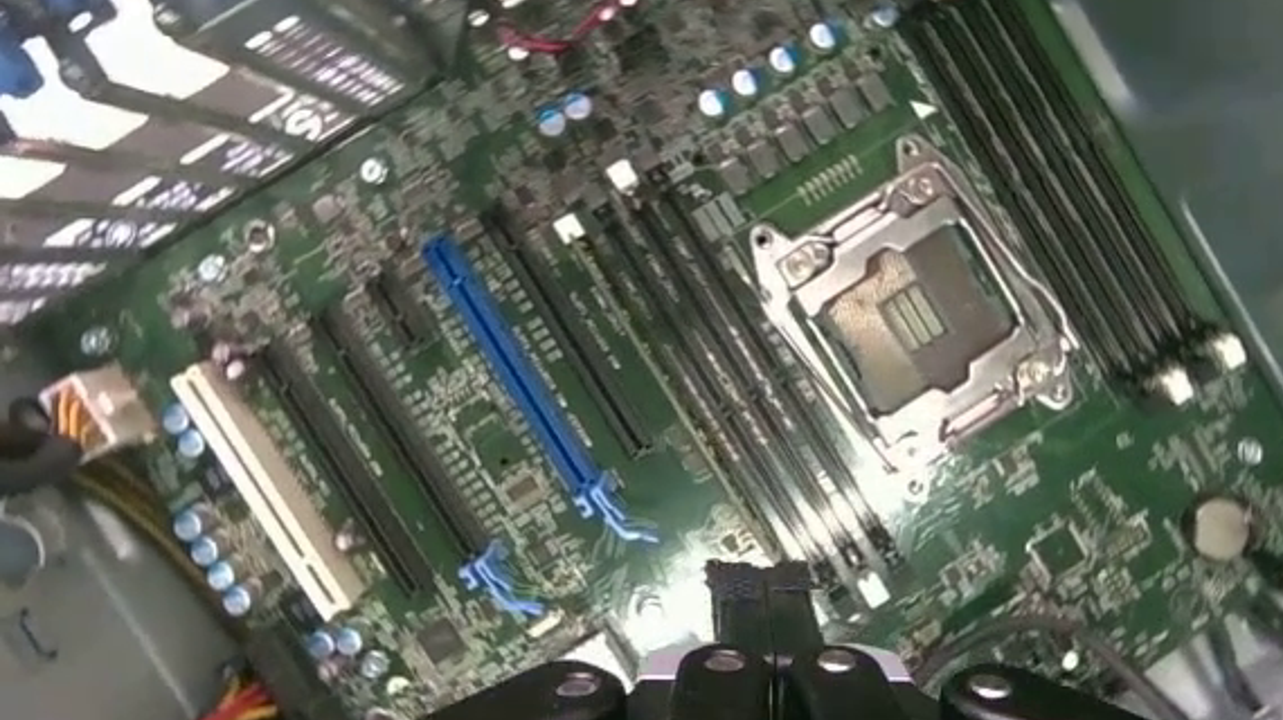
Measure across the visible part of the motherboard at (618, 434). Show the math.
True span: about 31.0 cm
Edges: (294, 642), (1110, 121)
Span in the image = sqrt((1110 - 294)^2 + (642 - 121)^2) = 968 px
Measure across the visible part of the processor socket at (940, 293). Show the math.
True span: about 7.5 cm
Edges: (822, 379), (1008, 245)
Span in the image = sqrt((1008 - 822)^2 + (379 - 245)^2) = 229 px
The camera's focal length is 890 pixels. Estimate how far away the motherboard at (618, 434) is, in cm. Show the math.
Depth = focal length * true span / span in the image = 890 * 31.0 / 968 = 28.5 cm
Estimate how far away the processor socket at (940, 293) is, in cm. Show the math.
Depth = focal length * true span / span in the image = 890 * 7.5 / 229 = 29.1 cm
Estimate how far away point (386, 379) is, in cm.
27.8
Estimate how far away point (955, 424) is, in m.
0.285
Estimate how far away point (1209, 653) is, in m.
0.312
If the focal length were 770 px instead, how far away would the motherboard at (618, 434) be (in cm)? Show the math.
Depth = focal length * true span / span in the image = 770 * 31.0 / 968 = 24.7 cm
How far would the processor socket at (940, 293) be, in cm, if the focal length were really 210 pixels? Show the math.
Depth = focal length * true span / span in the image = 210 * 7.5 / 229 = 6.9 cm
